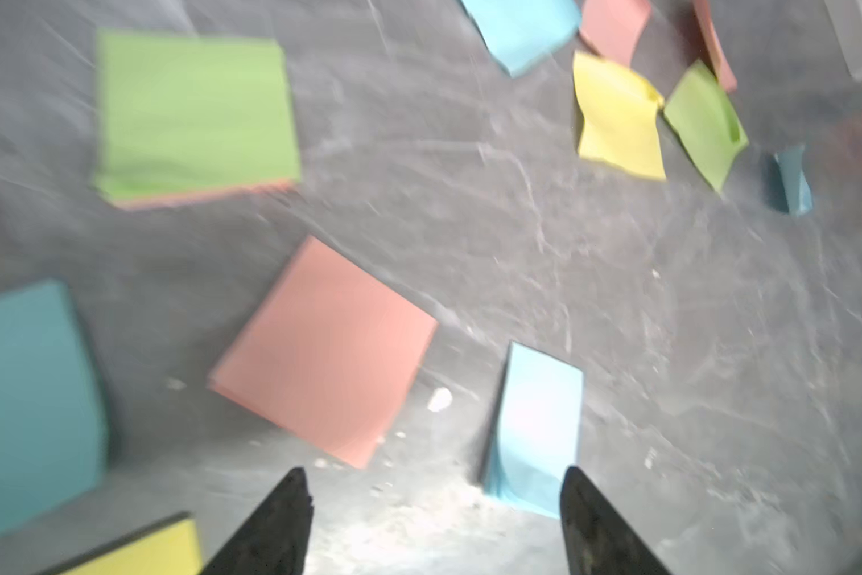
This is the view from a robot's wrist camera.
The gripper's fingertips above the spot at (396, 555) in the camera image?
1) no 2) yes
2
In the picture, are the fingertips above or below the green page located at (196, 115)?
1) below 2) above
1
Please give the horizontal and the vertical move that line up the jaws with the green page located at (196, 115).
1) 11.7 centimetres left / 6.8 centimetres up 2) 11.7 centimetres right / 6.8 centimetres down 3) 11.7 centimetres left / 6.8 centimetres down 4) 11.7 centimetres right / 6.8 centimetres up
1
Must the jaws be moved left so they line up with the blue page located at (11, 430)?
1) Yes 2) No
1
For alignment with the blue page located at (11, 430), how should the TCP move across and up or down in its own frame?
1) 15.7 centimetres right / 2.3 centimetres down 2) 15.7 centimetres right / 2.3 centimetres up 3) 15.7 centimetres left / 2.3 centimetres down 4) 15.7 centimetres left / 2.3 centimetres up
3
